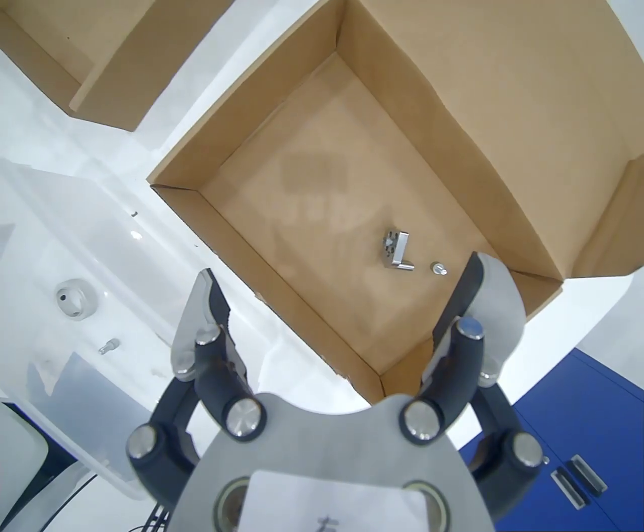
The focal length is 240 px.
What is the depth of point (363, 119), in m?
0.243
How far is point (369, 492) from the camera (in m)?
0.046
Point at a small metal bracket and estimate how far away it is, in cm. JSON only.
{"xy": [394, 241], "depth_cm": 24.8}
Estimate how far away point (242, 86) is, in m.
0.176
